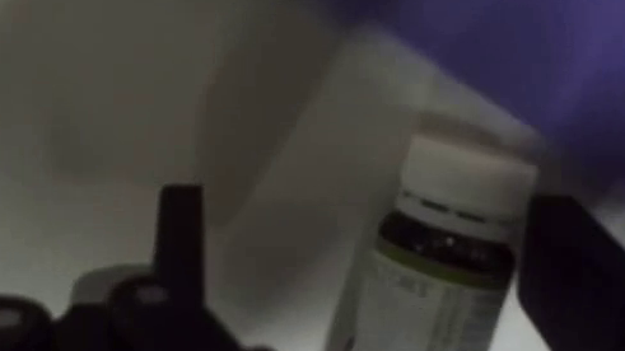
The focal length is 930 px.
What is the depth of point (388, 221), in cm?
17.2
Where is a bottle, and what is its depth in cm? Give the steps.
Location: (427, 327)
Edges: (354, 267), (500, 312)
Apparent size = sqrt((500 - 354)^2 + (312 - 267)^2) = 153 px
True size ≈ 2.7 cm
Distance = focal length * true size / apparent size = 930 * 2.7 / 153 = 16.4 cm
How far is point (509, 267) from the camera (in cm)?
16.4
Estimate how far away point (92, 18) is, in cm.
17.1
